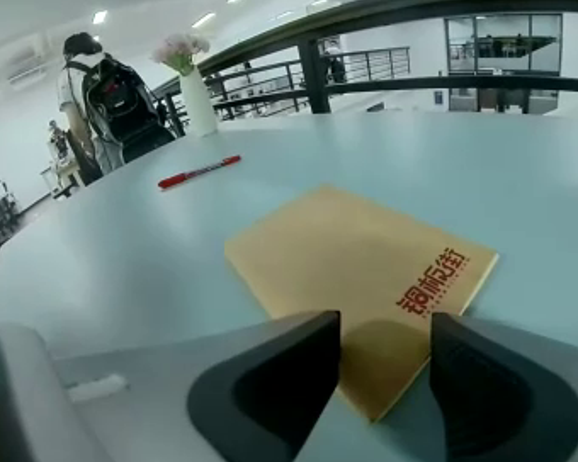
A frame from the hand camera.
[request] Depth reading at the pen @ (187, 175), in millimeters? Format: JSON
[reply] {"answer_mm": 442}
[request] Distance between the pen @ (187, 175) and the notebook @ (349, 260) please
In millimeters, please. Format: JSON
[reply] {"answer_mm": 377}
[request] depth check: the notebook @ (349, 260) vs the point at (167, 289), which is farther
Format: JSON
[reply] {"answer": "point at (167, 289)"}
